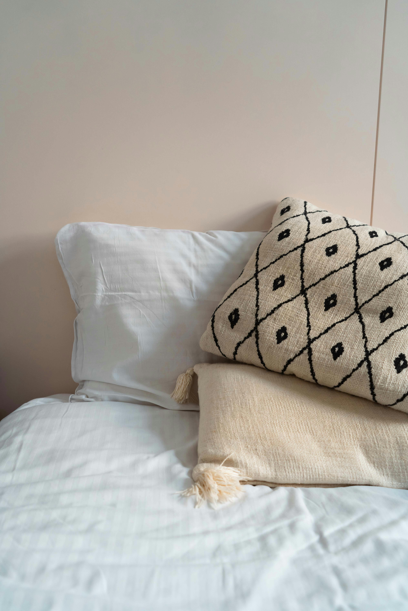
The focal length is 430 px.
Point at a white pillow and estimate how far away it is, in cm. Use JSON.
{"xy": [145, 305], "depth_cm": 121.2}
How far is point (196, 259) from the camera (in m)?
1.248
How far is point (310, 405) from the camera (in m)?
0.997
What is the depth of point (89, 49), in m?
1.258
